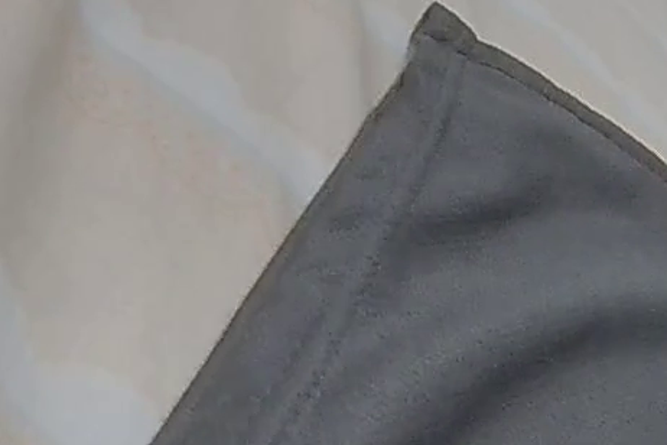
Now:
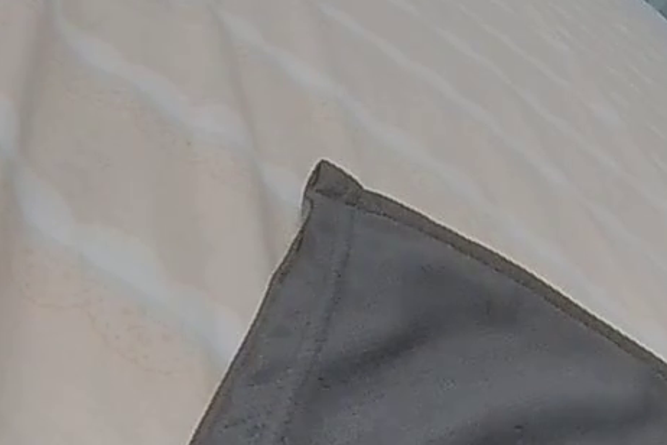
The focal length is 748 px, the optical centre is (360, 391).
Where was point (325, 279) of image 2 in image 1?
[426, 126]
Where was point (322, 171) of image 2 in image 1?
[434, 14]
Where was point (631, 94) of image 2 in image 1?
out of view
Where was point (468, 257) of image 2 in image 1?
[588, 128]
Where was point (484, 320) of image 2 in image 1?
[600, 197]
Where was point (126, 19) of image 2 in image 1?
out of view
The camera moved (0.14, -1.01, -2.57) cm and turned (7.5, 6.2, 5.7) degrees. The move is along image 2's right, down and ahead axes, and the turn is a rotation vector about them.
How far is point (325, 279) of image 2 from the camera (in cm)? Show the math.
Match in image 1: (426, 126)
Lens distortion: too large to triangulate
Depth ~ 21.5 cm
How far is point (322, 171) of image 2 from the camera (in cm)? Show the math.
Match in image 1: (434, 14)
Lens distortion: too large to triangulate
Depth ~ 25.0 cm
